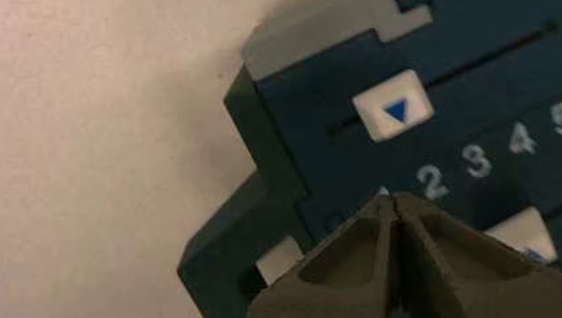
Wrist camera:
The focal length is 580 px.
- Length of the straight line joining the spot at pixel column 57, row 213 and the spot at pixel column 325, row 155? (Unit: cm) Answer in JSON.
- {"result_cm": 15.2}
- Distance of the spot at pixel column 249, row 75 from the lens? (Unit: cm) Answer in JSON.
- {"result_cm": 16.9}
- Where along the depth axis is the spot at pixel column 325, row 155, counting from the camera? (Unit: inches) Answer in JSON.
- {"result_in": 6.7}
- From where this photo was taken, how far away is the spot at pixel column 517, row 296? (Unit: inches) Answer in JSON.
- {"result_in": 3.1}
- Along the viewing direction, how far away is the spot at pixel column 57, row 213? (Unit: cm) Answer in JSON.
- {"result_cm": 27.2}
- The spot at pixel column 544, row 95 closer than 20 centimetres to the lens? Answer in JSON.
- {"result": true}
